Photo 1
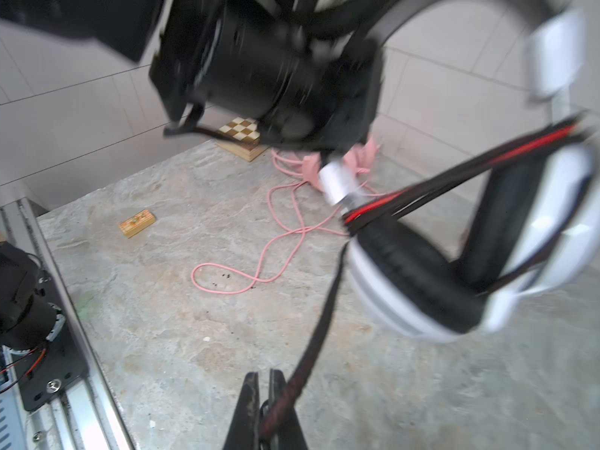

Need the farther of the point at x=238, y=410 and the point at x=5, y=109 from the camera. The point at x=5, y=109
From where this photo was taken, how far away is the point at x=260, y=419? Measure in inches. 2.8 inches
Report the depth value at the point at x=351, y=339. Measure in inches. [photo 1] 15.0 inches
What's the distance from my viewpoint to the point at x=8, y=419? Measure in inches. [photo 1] 9.6 inches
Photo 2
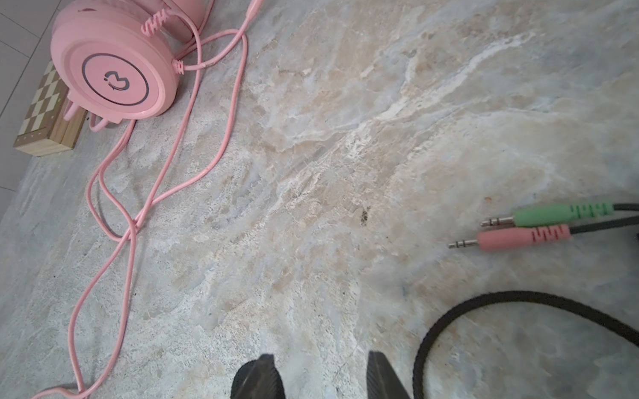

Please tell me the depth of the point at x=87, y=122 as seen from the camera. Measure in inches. 16.3 inches
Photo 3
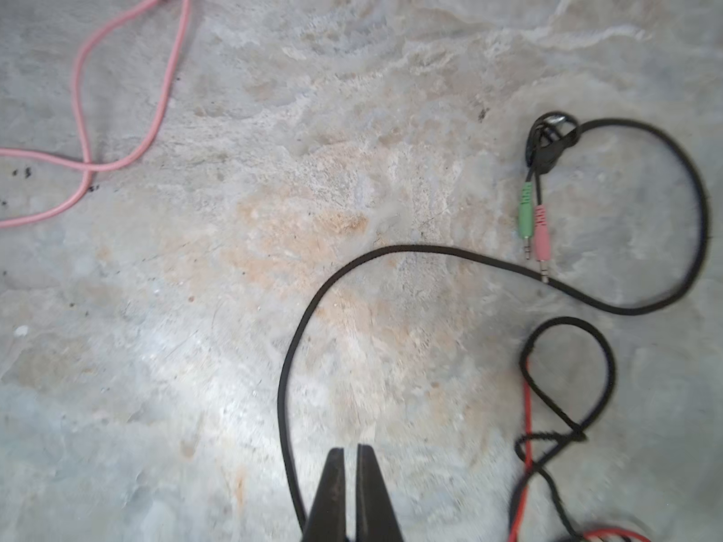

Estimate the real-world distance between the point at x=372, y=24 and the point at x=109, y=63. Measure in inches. 7.4 inches
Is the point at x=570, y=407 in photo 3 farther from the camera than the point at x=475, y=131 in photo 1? No
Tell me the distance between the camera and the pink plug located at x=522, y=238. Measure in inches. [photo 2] 5.1 inches
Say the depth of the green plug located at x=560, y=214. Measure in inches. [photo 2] 5.0 inches
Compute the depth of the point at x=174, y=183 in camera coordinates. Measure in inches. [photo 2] 10.8 inches
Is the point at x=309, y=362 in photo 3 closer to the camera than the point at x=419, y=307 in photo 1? No
